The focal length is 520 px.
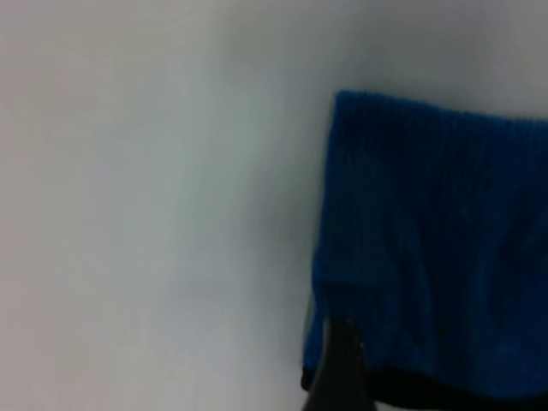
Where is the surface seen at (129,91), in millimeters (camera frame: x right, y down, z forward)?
(-44, -38, 166)

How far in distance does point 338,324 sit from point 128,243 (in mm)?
88

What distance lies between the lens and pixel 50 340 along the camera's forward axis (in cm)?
18.3

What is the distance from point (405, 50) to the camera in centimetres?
16.9

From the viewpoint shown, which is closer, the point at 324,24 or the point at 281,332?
the point at 324,24

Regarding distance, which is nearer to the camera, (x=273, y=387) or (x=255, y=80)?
(x=255, y=80)

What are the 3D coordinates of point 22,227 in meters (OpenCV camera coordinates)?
(-0.081, 0.006, 0.173)

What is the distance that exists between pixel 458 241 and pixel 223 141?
8.4 cm

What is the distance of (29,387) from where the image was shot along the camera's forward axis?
186 millimetres

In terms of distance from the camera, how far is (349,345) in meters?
0.107

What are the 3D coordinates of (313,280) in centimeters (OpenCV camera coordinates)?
(1.5, 2.4, 17.6)

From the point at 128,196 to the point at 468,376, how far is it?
132mm

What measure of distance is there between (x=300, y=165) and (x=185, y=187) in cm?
3.9

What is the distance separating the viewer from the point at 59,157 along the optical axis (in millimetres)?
169

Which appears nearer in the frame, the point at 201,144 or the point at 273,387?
the point at 201,144

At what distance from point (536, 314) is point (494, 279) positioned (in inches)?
0.80

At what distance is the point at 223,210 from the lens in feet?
0.579

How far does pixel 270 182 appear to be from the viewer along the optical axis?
17.5cm

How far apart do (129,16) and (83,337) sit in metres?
0.109

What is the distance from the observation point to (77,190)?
172 millimetres

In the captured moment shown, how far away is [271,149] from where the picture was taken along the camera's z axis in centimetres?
17.3
